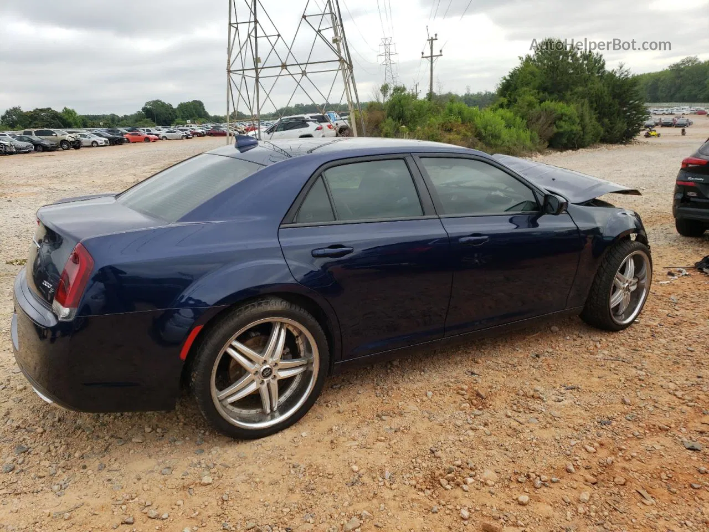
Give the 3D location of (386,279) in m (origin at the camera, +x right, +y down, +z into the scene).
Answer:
(0.18, 0.07, 3.16)

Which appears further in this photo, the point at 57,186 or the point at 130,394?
the point at 57,186

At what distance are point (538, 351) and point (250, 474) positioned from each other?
2359 mm

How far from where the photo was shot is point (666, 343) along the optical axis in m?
4.18

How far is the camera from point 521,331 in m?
4.47

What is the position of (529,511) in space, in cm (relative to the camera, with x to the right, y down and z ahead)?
(78, 109, 246)

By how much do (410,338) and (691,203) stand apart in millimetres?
5193

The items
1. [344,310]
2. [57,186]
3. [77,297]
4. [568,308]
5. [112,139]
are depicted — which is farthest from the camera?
[112,139]

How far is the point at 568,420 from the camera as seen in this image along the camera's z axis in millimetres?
3156

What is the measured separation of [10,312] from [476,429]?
4026 millimetres

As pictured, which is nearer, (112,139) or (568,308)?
(568,308)

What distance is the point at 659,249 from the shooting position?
6906mm

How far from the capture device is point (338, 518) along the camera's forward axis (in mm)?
2426

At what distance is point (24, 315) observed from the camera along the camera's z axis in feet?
8.83

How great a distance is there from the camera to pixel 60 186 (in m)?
15.4

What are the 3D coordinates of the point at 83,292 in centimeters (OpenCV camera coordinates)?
(-121, 12, 247)

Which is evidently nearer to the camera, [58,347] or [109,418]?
[58,347]

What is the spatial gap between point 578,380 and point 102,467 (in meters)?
2.88

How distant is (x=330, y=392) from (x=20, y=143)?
3716 centimetres

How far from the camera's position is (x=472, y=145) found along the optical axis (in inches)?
824

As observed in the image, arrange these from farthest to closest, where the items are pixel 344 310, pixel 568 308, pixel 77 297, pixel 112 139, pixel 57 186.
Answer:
pixel 112 139, pixel 57 186, pixel 568 308, pixel 344 310, pixel 77 297

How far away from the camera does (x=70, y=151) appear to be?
119 ft

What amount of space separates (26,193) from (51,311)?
43.7 ft
